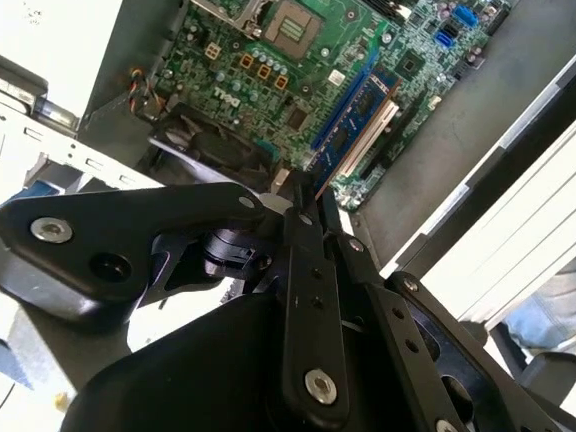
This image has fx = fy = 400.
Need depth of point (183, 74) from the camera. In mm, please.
368 mm, roughly.

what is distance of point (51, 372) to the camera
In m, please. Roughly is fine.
It's 0.06 m away.

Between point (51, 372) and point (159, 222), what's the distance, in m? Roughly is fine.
0.04 m or so.

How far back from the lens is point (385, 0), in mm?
Estimated at 332 mm.

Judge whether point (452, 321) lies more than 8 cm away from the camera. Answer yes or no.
yes

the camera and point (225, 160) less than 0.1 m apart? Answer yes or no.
no

